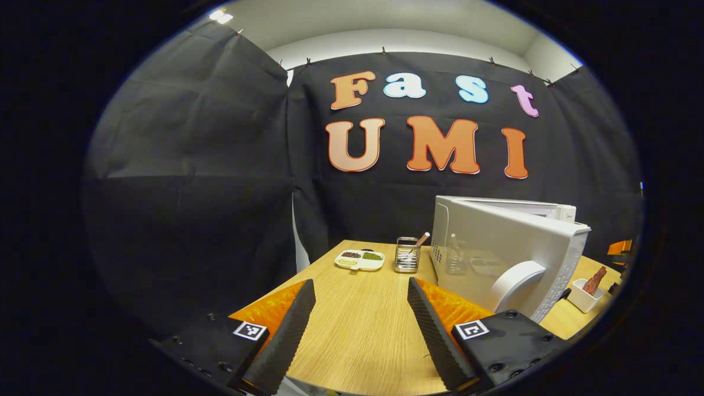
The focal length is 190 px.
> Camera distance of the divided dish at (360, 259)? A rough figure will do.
around 60 centimeters
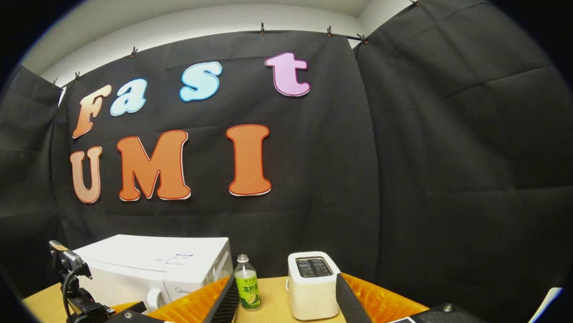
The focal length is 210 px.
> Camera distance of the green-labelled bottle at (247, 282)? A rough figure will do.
around 46 centimeters
